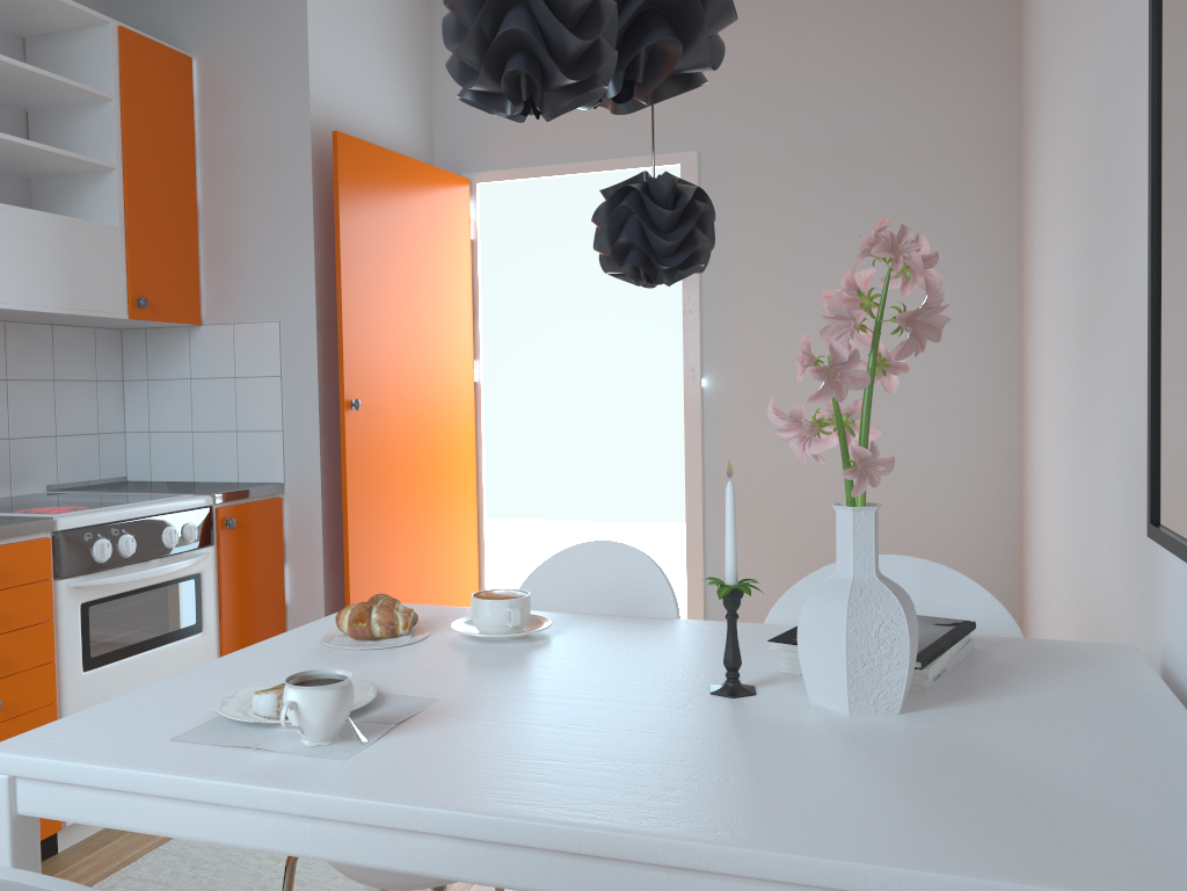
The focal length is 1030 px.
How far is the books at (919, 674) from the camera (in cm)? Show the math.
Endpoints: (768, 648), (974, 638)
Actual size ≈ 28.8 cm
Size in the image = √((974 − 768)² + (648 − 638)²) = 206 px
Distance = focal length × actual size ÷ size in the image = 1030 × 28.8 ÷ 206 = 144.0 cm
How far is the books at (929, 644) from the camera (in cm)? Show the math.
Endpoints: (769, 640), (962, 640)
Actual size ≈ 27.0 cm
Size in the image = 962 − 769 = 193 px
Distance = focal length × actual size ÷ size in the image = 1030 × 27.0 ÷ 193 = 144.1 cm
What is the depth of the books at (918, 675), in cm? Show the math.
Endpoints: (768, 649), (973, 640)
Actual size ≈ 28.6 cm
Size in the image = √((973 − 768)² + (649 − 640)²) = 205 px
Distance = focal length × actual size ÷ size in the image = 1030 × 28.6 ÷ 205 = 143.7 cm
